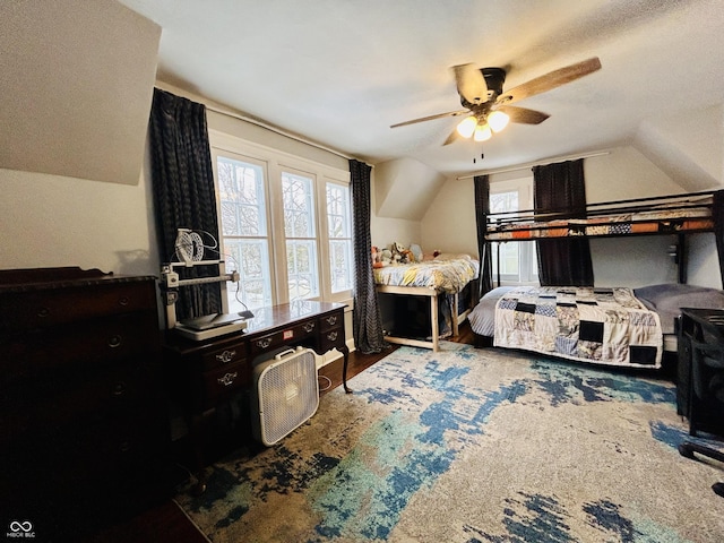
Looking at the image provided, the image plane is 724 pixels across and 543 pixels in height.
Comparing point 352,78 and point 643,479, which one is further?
point 352,78

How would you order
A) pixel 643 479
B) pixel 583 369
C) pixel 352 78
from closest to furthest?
pixel 643 479 < pixel 352 78 < pixel 583 369

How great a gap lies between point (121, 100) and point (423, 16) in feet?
5.06

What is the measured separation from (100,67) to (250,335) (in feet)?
4.73

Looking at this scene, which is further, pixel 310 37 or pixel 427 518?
pixel 310 37

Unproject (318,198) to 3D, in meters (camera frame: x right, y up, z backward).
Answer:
(-0.46, 0.76, -2.96)

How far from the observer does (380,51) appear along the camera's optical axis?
62.2 inches

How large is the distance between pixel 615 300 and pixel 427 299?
6.24 ft

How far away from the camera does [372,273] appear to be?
3396mm

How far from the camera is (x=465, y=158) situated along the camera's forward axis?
3.82m

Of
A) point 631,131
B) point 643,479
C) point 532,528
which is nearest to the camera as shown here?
point 532,528

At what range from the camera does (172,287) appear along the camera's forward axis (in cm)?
153

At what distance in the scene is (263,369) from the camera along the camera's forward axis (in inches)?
65.7

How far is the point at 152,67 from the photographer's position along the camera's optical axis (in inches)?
55.6

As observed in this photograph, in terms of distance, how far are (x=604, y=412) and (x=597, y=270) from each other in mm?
2747

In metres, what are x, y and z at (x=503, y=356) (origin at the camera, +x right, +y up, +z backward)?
(1.47, -0.88, -2.93)

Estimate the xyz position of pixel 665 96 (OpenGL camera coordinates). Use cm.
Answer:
(244, 140, -228)

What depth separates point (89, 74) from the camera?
4.21ft

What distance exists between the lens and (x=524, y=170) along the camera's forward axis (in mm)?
4262

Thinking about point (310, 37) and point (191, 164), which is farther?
point (191, 164)

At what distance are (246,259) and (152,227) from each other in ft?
2.28

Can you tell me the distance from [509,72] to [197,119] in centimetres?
209

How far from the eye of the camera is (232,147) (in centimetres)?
217
